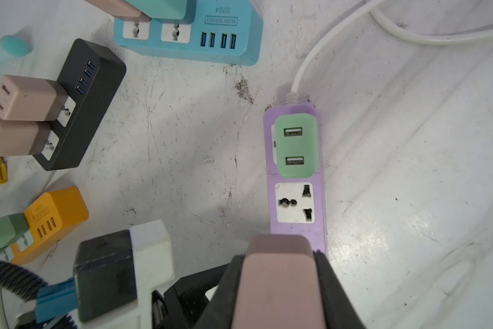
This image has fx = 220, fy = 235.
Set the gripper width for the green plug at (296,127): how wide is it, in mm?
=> 28 mm
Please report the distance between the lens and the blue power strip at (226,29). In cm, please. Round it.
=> 20 cm
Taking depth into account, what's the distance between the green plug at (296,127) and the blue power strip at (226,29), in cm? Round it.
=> 12 cm
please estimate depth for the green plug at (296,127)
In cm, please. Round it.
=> 14 cm
